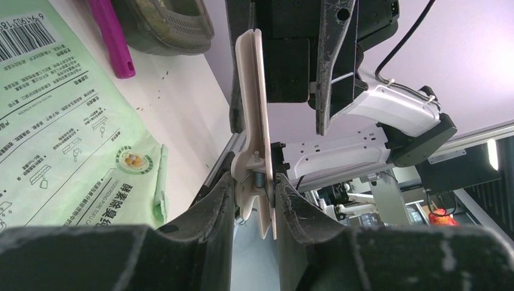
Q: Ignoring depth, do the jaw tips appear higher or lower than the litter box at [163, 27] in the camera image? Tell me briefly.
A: The jaw tips are lower in the camera image.
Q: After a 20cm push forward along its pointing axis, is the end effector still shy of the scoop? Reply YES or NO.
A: YES
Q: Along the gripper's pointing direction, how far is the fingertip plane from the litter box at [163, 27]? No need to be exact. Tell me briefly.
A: About 32cm along the axis.
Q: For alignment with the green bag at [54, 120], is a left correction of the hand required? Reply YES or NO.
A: YES
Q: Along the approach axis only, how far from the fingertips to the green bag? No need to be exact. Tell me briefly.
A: Looks like 10cm.
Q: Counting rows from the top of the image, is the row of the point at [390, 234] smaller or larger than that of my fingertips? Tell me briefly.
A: The row number is larger for the point at [390, 234].
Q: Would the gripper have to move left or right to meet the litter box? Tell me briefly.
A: It's left for the litter box.
